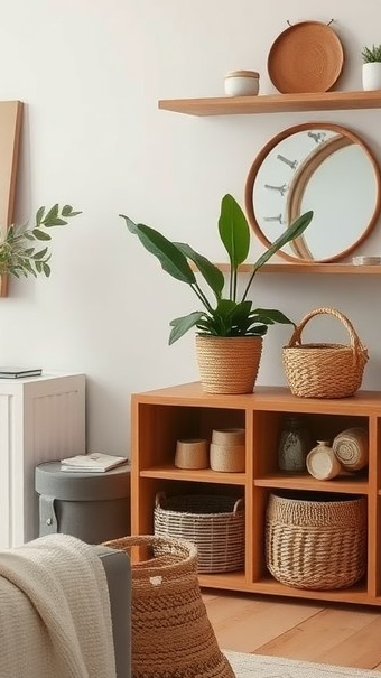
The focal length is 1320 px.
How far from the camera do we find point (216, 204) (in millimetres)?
4539

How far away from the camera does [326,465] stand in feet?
13.1

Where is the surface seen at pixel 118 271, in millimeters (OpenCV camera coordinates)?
(-257, -239, 4713)

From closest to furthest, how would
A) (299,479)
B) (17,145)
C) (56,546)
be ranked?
(56,546)
(299,479)
(17,145)

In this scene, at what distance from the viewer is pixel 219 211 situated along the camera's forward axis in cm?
454

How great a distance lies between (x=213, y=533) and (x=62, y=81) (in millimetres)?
1747

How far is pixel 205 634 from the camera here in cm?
245

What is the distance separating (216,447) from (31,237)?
1104mm

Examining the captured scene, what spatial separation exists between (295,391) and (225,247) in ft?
1.67

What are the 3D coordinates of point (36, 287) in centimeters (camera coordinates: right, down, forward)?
(-57, -19, 488)

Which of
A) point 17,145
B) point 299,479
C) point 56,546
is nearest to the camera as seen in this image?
point 56,546

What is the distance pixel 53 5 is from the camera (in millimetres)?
4792

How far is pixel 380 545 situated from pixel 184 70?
1.77 metres

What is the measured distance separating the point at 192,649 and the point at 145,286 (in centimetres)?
238

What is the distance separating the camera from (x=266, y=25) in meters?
4.42

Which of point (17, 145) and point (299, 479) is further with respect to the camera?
point (17, 145)

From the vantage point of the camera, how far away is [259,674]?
331 centimetres

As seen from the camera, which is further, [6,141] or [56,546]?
[6,141]

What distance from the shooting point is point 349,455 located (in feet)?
13.1

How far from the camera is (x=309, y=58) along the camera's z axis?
14.2ft

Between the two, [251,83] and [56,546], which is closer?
[56,546]

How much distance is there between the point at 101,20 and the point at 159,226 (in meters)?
0.77

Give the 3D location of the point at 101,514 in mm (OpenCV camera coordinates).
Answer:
(-293, 579, 4368)
